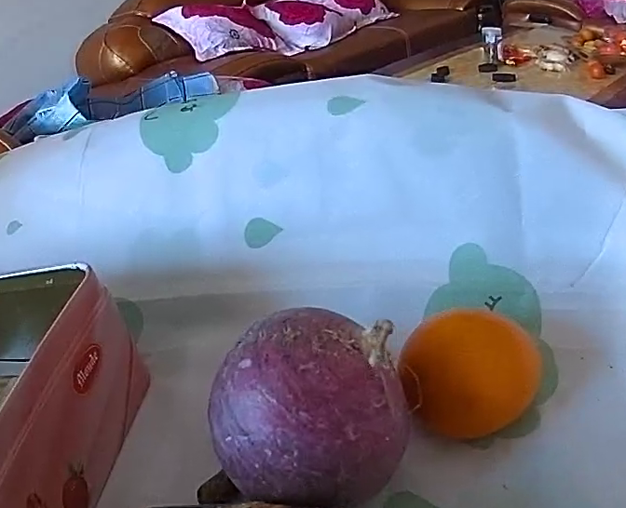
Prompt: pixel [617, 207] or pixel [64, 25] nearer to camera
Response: Pixel [617, 207].

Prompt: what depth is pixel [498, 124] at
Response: 199 mm.

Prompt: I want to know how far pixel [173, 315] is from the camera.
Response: 208 mm.

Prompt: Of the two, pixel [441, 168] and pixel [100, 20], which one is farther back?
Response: Pixel [100, 20].

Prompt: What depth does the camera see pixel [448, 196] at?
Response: 197 mm.

